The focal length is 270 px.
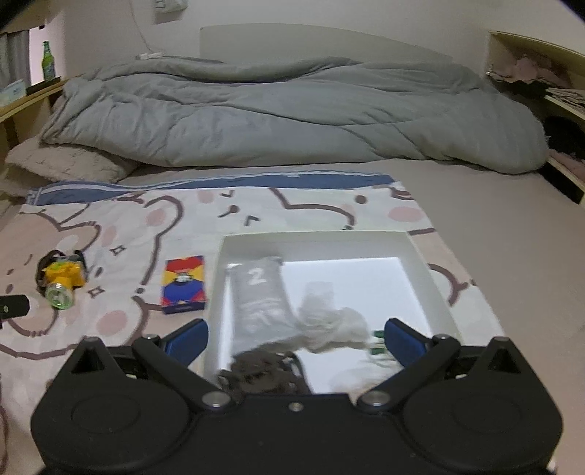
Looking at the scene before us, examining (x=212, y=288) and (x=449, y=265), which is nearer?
(x=212, y=288)

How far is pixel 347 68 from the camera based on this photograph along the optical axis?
2.720 feet

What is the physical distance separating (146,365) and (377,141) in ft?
2.446

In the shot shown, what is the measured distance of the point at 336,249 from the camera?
1.292ft

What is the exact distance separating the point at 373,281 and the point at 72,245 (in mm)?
555

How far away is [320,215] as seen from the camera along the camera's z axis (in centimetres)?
48.4

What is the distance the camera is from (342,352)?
0.291 metres

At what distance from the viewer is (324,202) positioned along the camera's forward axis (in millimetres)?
507

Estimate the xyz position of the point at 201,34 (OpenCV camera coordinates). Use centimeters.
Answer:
(-40.2, -90.5, 79.7)

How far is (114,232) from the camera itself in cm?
42.6

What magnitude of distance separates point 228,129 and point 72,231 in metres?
0.445

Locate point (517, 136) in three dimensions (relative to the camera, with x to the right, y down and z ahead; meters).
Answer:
(0.820, -0.438, 0.700)

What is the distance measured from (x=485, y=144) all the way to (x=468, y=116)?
0.391ft

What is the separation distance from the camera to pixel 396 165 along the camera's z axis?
0.691 metres

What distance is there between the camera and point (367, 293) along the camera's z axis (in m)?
0.357

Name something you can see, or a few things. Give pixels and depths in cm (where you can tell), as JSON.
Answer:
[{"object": "green clip", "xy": [377, 341]}, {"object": "yellow headlamp", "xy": [63, 278]}, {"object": "white box", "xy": [215, 289], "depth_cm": 31.0}]

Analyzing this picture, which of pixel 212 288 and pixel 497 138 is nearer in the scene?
pixel 212 288

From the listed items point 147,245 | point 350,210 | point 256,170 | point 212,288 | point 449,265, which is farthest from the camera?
point 256,170
